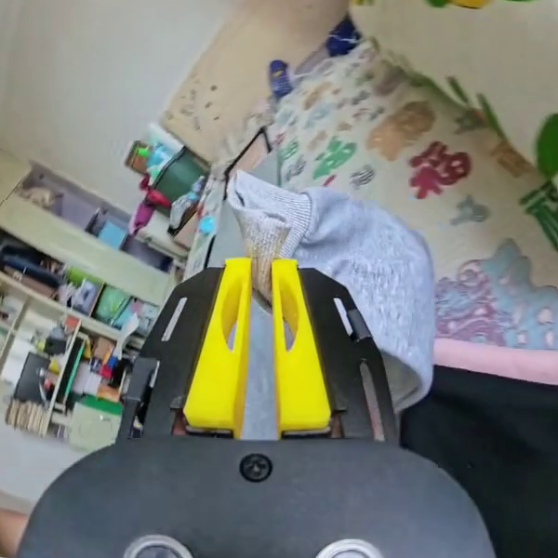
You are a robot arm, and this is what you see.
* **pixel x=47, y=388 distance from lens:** 1759 millimeters
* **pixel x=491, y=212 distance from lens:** 331 millimeters
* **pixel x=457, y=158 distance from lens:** 412 millimeters
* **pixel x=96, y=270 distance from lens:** 2405 millimeters
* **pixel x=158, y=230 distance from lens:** 2331 millimeters
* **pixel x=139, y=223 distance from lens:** 2292 millimeters
